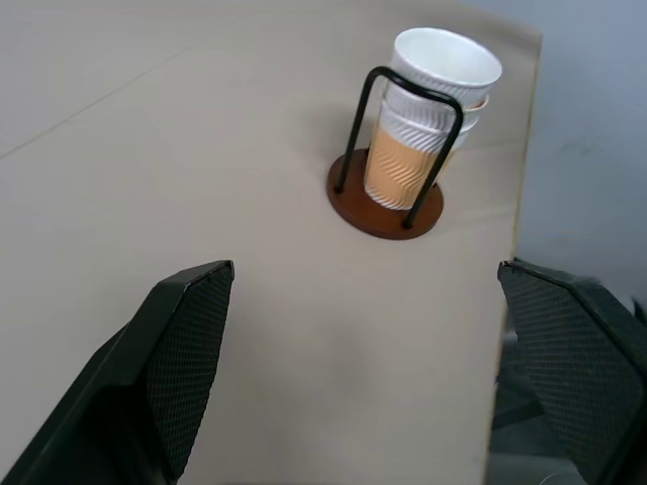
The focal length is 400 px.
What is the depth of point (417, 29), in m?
0.271
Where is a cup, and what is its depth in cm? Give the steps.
Pixel: (405, 147)
Opposite edges: (371, 146), (427, 174)
Apparent span = √((427 − 371)² + (174 − 146)²) = 63 px
Actual span ≈ 4.9 cm
Depth = focal length × actual span ÷ apparent span = 400 × 4.9 ÷ 63 = 31.1 cm
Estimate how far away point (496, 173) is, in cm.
40.3
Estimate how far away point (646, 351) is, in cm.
6.2
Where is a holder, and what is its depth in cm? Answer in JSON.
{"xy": [362, 212], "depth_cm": 32.8}
